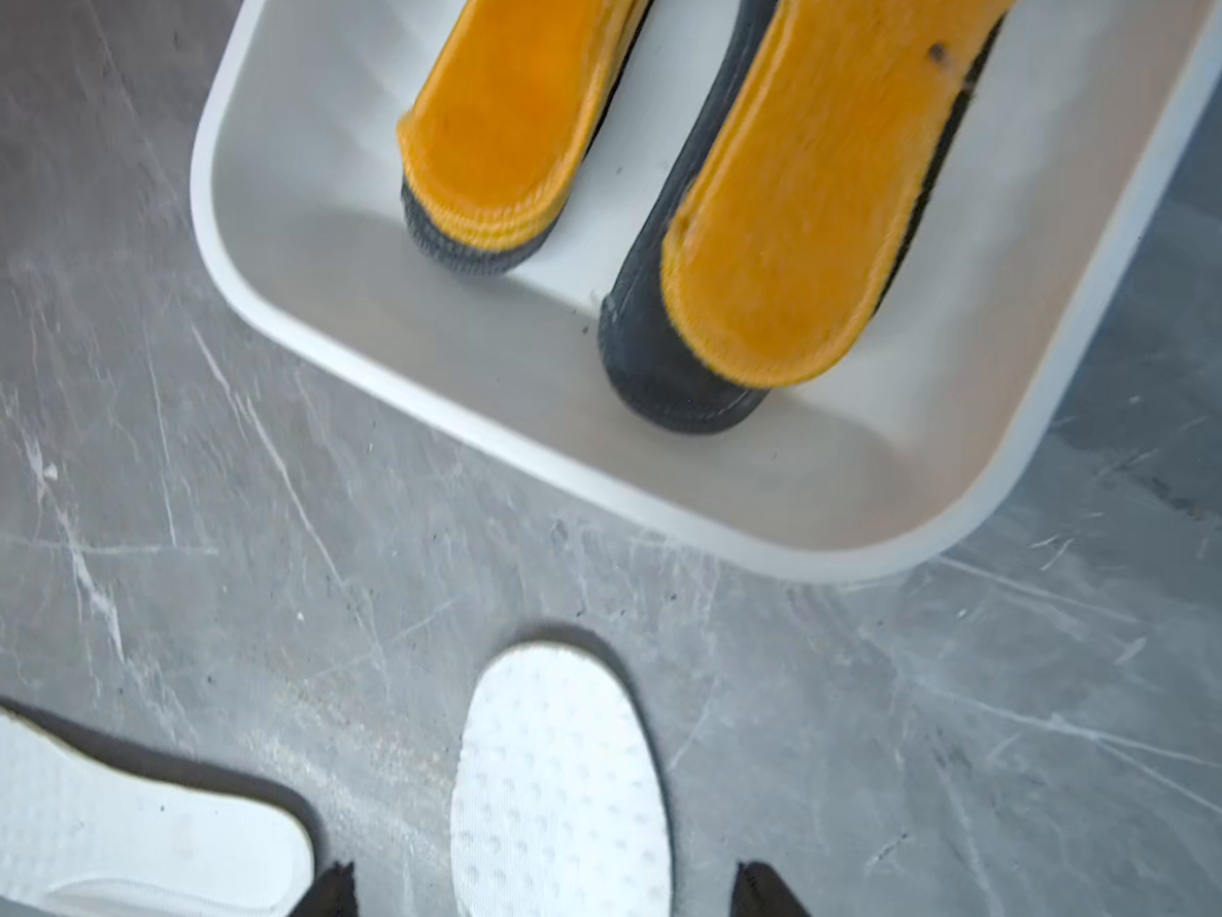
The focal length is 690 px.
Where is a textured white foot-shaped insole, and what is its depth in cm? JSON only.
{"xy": [170, 863], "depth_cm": 28.3}
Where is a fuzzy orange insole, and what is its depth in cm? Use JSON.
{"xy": [500, 121], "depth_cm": 22.5}
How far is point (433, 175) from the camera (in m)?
0.23
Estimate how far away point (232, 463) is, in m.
0.29
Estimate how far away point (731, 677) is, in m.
0.25
